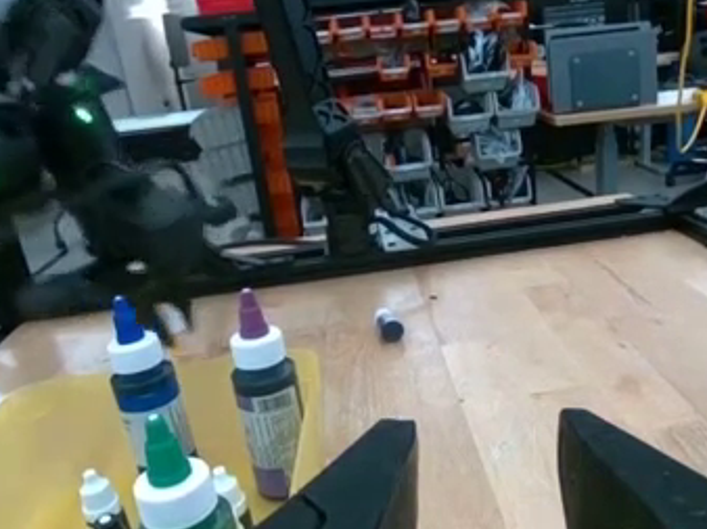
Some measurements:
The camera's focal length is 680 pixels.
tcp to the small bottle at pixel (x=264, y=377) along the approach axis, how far 22.3 centimeters
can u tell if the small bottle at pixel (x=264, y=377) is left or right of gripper Left
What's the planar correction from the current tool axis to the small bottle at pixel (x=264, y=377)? Left 9.5 centimeters and down 9.6 centimeters
